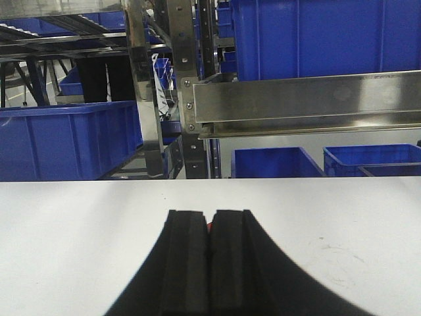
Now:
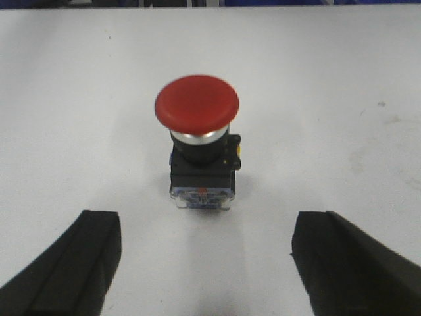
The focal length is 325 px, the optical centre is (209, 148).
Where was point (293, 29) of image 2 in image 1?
[273, 192]
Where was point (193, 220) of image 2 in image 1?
hidden
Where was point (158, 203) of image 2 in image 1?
hidden
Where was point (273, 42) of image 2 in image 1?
[261, 200]
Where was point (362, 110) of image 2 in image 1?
[309, 241]
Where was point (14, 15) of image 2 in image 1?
[106, 183]
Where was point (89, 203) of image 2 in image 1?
hidden
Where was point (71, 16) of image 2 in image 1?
[140, 184]
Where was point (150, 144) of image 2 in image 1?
hidden
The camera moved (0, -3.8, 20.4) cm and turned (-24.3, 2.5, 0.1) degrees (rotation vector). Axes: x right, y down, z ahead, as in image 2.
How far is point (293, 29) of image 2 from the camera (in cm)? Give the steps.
Same point in image 1: (273, 192)
Lens distortion: small
With the camera's turn undone = (273, 192) rotated by (24.3, -2.5, -0.1) degrees = (260, 51)
Parallax in x = 260 - 293 = -33 px
Pixels from centre = 260 - 209 = 51 px
Depth = (focal length * move right - pixels from centre * move ahead) / parallax = (325 * 0 - 51 * 20.4) / (-33) = (0 - 1040.4) / (-33) = -1040.4 / (-33) = 31.5 cm
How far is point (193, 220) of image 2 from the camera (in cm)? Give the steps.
Same point in image 1: hidden, so can't triangulate
Estimated depth ~ 18.8 cm
